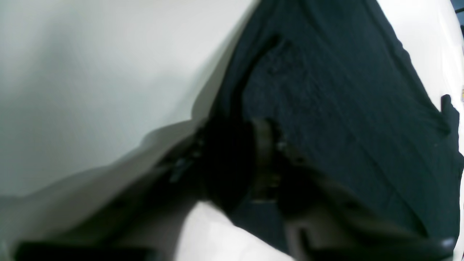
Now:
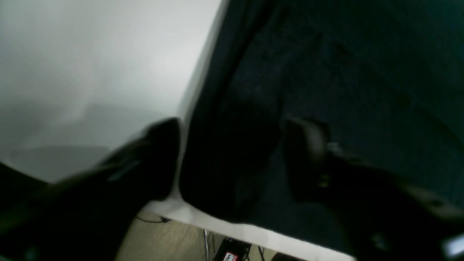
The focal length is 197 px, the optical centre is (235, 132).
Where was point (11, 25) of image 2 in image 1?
out of view
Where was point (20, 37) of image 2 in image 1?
out of view
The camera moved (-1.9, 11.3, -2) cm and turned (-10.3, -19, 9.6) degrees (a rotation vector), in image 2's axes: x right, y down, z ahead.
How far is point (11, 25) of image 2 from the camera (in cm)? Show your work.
In image 1: out of view, so can't triangulate
Estimated depth ≈ 11.3 cm
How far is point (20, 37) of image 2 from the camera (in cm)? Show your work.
In image 1: out of view, so can't triangulate
Estimated depth ≈ 11.5 cm
